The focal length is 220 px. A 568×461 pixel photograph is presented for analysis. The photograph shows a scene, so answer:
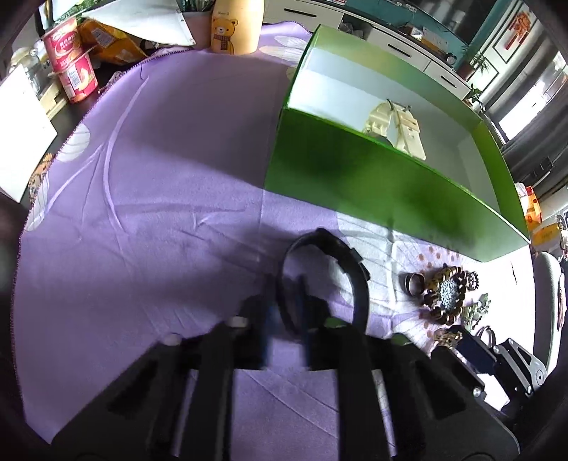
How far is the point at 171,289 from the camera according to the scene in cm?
11.4

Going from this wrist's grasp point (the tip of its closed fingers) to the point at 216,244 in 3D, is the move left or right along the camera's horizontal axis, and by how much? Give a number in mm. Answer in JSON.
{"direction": "left", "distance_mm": 41}

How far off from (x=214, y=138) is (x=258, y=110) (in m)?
0.054

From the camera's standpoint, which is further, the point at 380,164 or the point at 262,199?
the point at 262,199

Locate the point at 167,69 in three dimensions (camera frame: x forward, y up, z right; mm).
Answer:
(189, 192, -144)

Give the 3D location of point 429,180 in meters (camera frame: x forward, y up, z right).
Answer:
(0.102, 0.025, 0.082)

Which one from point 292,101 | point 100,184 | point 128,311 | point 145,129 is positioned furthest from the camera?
point 292,101

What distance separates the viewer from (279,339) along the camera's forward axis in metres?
0.117

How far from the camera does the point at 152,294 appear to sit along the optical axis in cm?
10.9

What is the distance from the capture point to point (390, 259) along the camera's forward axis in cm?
15.3

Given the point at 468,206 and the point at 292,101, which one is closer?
the point at 468,206

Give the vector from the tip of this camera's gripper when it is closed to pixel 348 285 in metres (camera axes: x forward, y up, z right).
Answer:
(0.008, -0.006, 0.044)

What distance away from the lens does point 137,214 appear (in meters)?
0.124

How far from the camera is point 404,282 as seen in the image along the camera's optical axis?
149 mm

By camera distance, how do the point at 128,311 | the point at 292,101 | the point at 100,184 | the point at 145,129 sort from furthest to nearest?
the point at 292,101 > the point at 145,129 > the point at 100,184 > the point at 128,311

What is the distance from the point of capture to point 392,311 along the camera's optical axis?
138mm

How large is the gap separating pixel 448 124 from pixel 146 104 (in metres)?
0.393

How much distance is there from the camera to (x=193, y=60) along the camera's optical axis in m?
0.204

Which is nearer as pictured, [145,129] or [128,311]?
[128,311]

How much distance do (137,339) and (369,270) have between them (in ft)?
0.534

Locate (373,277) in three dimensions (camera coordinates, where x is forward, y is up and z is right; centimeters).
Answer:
(14.5, -3.8, 6.4)

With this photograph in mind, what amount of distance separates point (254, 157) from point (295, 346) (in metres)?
0.135

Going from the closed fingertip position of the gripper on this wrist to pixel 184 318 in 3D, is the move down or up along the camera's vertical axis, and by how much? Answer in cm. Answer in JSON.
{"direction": "down", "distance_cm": 2.0}

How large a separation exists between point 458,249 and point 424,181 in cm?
12.4

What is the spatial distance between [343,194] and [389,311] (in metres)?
0.091

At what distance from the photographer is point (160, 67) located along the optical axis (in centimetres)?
18.9

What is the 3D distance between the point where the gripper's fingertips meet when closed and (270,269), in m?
0.011
